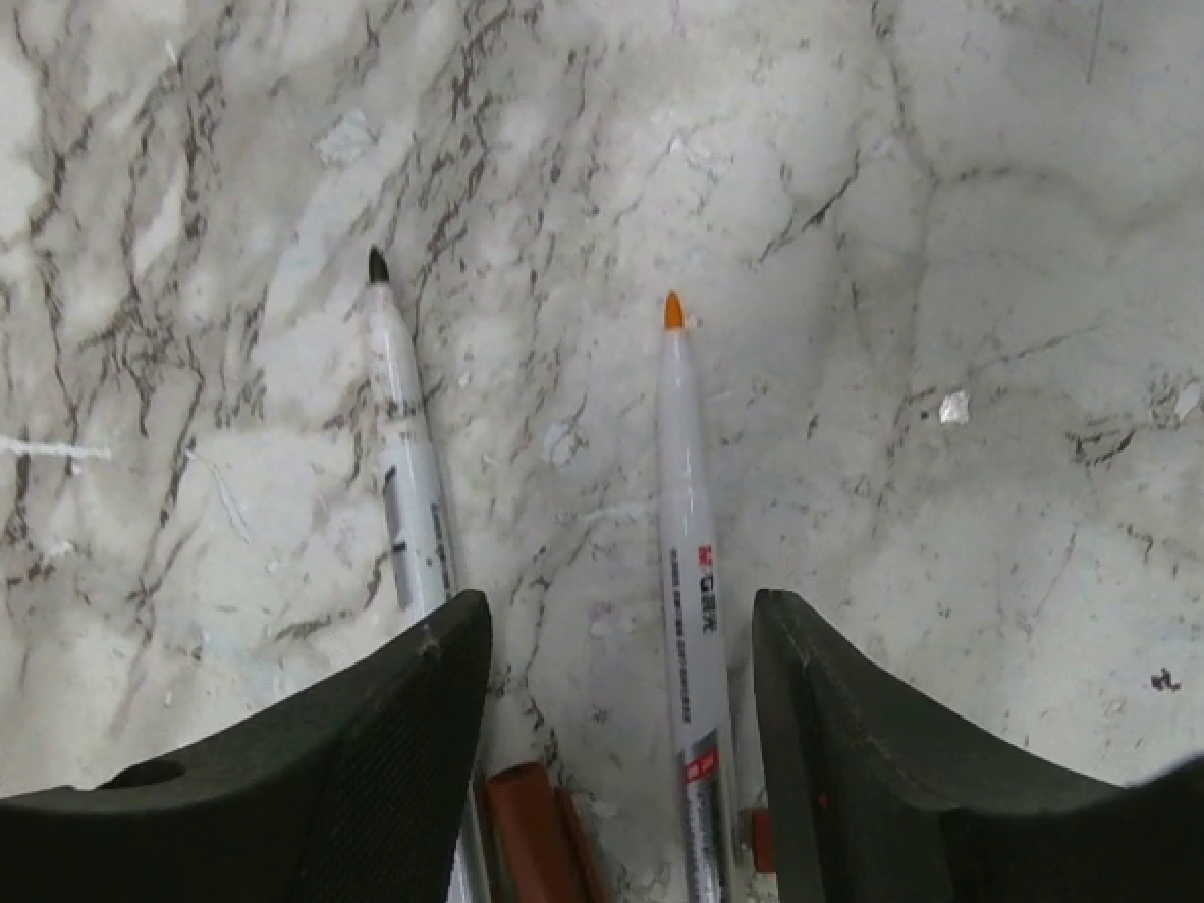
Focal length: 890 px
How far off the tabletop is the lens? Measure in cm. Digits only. 16.4
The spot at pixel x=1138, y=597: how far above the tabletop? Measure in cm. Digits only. 0.0
